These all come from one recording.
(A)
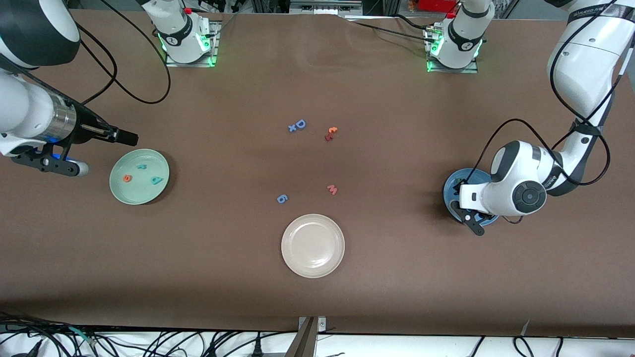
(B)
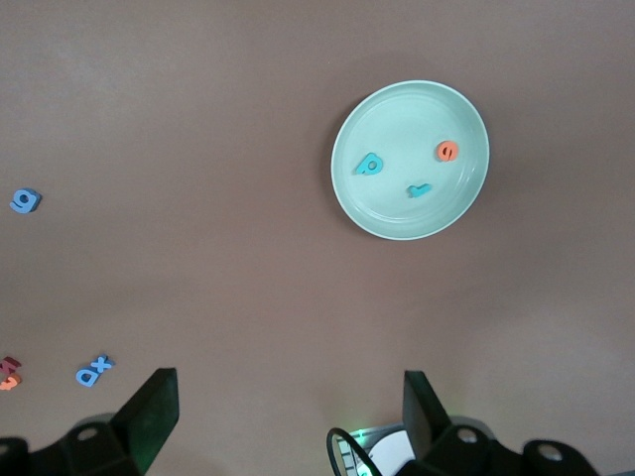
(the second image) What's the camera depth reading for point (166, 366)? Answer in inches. 23.6 inches.
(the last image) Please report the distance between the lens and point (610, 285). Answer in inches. 23.4 inches.
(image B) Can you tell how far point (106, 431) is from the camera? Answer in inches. 4.2 inches.
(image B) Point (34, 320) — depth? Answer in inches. 21.8 inches.
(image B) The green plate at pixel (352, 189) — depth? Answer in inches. 19.7 inches.
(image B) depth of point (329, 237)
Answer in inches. 20.9 inches.
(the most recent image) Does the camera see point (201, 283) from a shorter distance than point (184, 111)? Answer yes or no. No.
